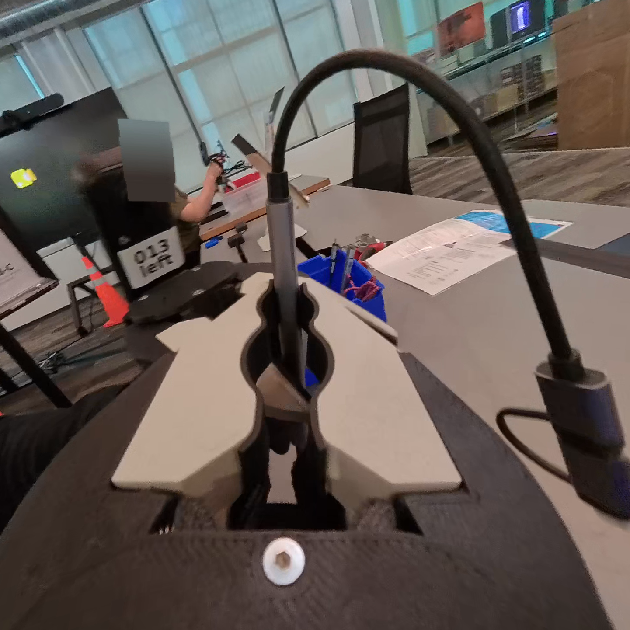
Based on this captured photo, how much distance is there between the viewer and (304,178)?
2231 mm

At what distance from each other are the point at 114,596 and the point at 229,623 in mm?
16

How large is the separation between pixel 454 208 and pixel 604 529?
816mm

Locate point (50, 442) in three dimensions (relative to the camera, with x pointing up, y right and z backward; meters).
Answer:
(-0.122, -0.255, -0.317)

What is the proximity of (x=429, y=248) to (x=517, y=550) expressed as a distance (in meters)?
0.72

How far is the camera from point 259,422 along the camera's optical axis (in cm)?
7.4

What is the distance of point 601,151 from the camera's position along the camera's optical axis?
9.457ft

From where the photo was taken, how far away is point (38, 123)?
284.8cm

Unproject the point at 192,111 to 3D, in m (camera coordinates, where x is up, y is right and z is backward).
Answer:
(2.657, -1.623, -4.499)

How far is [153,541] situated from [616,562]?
0.31 m

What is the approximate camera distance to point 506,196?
7.8cm

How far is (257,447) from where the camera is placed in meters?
0.07

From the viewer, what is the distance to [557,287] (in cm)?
49.6

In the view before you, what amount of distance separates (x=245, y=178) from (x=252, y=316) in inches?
94.03

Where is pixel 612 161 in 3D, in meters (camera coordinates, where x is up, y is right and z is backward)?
(1.076, 2.068, -2.666)

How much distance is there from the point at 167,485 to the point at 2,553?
2.4 cm

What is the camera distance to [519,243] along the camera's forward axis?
82 millimetres

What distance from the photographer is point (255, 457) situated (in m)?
0.07
